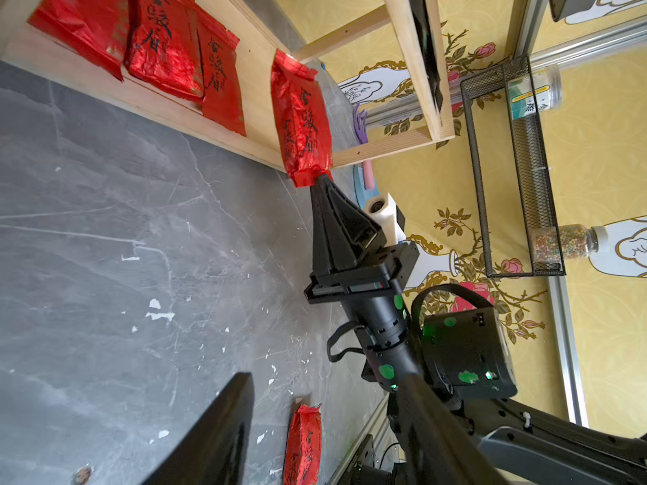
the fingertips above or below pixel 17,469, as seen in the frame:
Above.
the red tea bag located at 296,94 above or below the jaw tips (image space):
Above.
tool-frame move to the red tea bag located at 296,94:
2 centimetres left; 8 centimetres up; 18 centimetres forward.
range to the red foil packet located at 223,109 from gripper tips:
25 centimetres.
